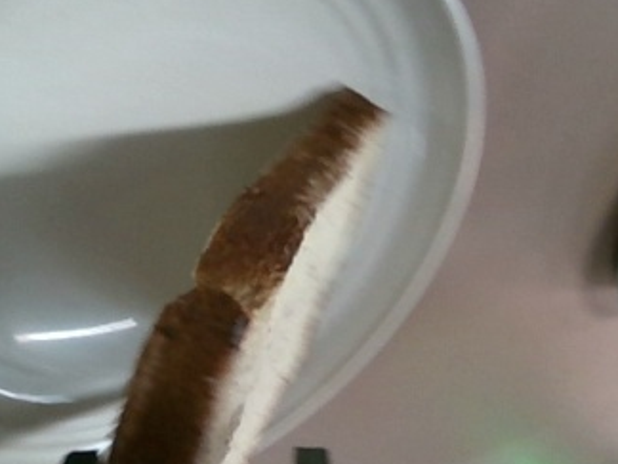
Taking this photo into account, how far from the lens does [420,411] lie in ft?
1.316

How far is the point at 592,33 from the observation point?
0.285 metres

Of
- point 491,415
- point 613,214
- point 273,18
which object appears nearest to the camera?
point 273,18

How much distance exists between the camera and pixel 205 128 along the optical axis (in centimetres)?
19.5

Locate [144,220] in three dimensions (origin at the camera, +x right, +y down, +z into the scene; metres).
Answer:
(-0.045, -0.003, 0.199)

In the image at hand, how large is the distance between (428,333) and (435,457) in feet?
0.439

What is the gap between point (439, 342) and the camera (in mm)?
367

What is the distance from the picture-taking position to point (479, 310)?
37.0 cm

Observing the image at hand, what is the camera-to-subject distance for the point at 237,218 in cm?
15.4

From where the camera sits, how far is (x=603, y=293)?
45.0cm

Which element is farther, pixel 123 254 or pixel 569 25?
pixel 569 25

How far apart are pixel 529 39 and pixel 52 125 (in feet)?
0.572

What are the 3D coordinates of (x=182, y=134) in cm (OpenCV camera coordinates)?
(-3.3, -2.6, 19.1)

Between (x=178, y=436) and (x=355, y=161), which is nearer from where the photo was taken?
(x=178, y=436)

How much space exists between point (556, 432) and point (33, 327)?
46.9 centimetres

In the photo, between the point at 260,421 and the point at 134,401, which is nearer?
the point at 134,401

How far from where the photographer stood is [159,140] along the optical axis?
188 millimetres

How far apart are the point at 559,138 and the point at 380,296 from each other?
11.0cm

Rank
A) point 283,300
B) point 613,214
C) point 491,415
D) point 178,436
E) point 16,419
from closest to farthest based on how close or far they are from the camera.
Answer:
point 178,436
point 283,300
point 16,419
point 613,214
point 491,415

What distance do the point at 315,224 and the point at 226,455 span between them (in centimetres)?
5.5

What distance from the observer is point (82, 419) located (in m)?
0.229

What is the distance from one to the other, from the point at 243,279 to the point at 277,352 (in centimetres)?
4.7

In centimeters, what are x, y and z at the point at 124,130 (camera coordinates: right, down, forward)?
(-4.6, -2.5, 18.0)
